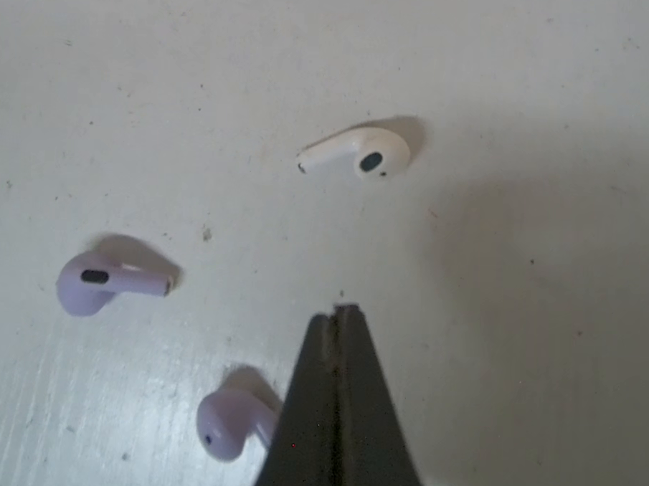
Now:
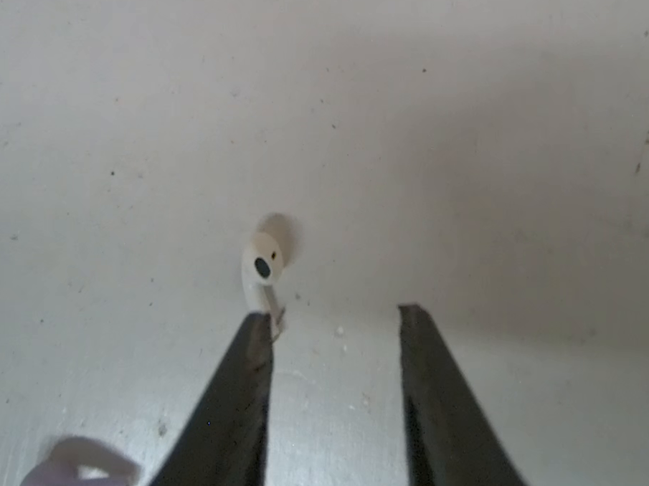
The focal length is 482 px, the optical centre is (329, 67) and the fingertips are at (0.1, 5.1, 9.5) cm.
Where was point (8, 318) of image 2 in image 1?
[60, 119]
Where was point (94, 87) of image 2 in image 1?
out of view
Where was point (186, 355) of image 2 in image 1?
[234, 162]
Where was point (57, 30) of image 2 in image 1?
out of view
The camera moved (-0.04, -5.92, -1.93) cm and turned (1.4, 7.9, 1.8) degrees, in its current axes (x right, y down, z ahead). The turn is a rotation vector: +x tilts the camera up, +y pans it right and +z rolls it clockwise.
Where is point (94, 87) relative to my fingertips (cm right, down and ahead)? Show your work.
In image 1: out of view, so can't triangulate
Depth ≈ 18.9 cm
Right of the camera = (x − centre x) × depth / focal length = (94 − 329) × 18.9 / 482 = -9.2 cm
Down from the camera = (y − centre y) × depth / focal length = (87 − 67) × 18.9 / 482 = 0.8 cm
From the fingertips = (right, down, depth) − fingertips = (-9.2, 0.8, 18.9) − (0.1, 5.1, 9.5) = (-9.3, -4.3, 9.4) cm
Between the fingers? no
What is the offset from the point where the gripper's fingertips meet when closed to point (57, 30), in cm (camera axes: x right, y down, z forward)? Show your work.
In image 1: out of view, so can't triangulate
Depth ≈ 19.7 cm
Right of the camera = (x − centre x) × depth / focal length = (57 − 329) × 19.7 / 482 = -11.1 cm
Down from the camera = (y − centre y) × depth / focal length = (30 − 67) × 19.7 / 482 = -1.5 cm
From the fingertips = (right, down, depth) − fingertips = (-11.1, -1.5, 19.7) − (0.1, 5.1, 9.5) = (-11.2, -6.6, 10.2) cm
Between the fingers? no
